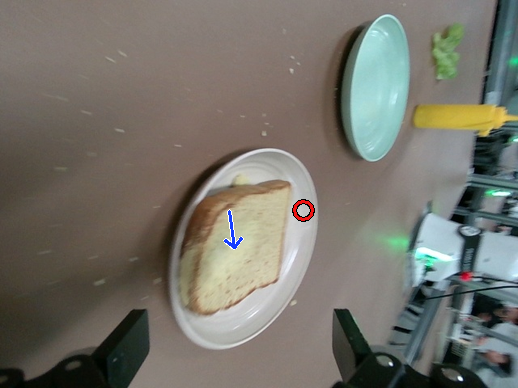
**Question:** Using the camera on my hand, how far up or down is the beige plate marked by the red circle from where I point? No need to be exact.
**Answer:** Up: 3 centimetres

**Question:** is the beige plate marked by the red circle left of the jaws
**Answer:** No

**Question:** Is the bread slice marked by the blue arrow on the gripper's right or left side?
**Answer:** Left

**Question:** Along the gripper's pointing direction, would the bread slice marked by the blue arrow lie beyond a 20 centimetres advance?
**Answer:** No

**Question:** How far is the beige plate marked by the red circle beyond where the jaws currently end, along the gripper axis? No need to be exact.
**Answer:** ~22 centimetres

